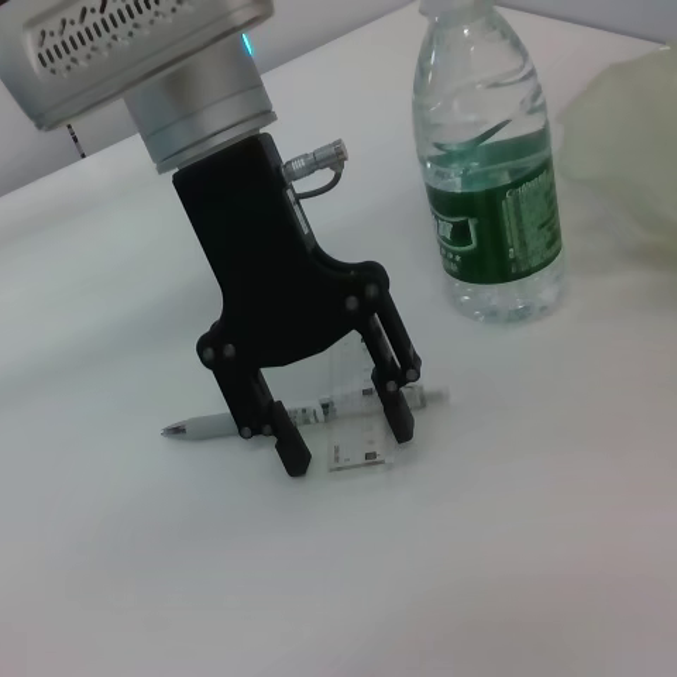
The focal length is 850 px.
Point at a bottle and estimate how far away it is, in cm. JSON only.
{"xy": [488, 171], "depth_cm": 38.7}
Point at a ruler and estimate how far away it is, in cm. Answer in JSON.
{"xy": [361, 452], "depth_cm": 40.2}
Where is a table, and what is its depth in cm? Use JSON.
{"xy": [129, 563], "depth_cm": 39.4}
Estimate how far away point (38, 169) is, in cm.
85.3
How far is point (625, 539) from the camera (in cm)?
32.3
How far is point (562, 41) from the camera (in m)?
0.693
